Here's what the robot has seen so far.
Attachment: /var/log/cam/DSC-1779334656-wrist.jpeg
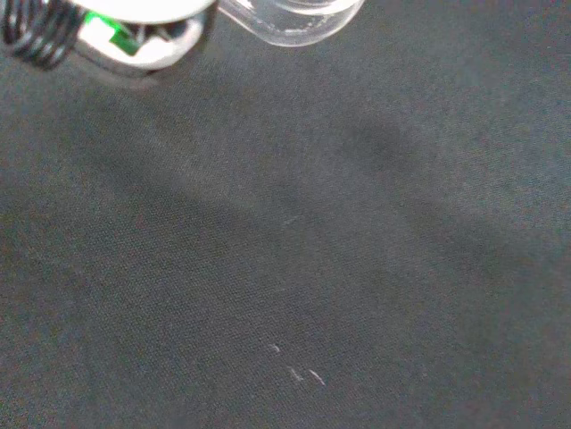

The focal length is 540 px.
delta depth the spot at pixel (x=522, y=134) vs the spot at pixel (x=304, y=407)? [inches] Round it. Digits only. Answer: 2
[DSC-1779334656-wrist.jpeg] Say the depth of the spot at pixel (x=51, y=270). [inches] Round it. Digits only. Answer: 6
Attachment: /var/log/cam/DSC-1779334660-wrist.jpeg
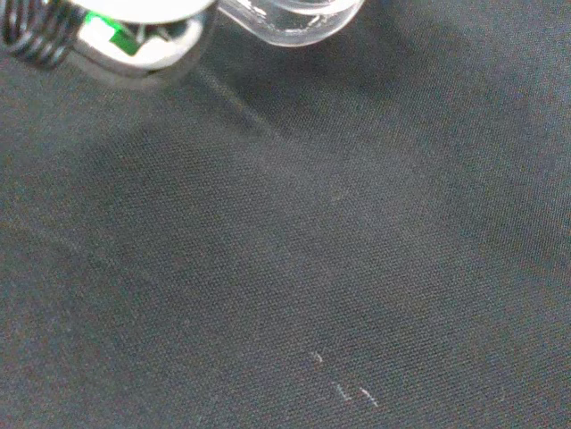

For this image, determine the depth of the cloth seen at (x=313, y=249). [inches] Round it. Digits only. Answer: 6
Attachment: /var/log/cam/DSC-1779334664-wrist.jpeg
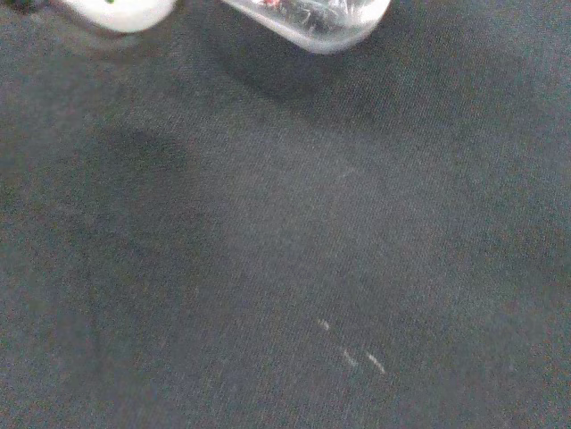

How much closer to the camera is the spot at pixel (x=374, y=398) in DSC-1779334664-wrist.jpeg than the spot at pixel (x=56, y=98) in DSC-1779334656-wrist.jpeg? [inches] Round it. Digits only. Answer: 2
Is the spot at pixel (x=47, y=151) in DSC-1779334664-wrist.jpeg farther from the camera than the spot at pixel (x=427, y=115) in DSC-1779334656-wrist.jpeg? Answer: nope
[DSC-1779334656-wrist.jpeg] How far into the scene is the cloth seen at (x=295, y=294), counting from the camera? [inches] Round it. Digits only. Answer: 7
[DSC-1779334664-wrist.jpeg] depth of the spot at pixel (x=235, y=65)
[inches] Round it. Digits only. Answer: 6
